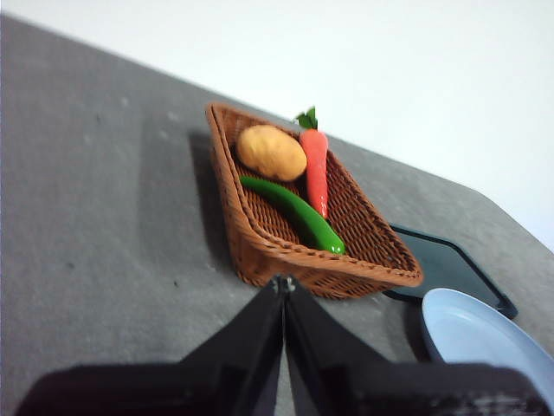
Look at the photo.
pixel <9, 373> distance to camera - 198 millimeters
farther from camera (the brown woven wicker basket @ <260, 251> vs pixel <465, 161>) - pixel <465, 161>
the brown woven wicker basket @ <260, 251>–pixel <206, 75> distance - 557 millimeters
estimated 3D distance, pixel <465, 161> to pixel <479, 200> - 113 millimeters
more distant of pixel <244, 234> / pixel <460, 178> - pixel <460, 178>
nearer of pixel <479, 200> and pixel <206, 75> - pixel <206, 75>
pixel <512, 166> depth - 1123 millimeters
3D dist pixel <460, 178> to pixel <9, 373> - 1131 millimeters
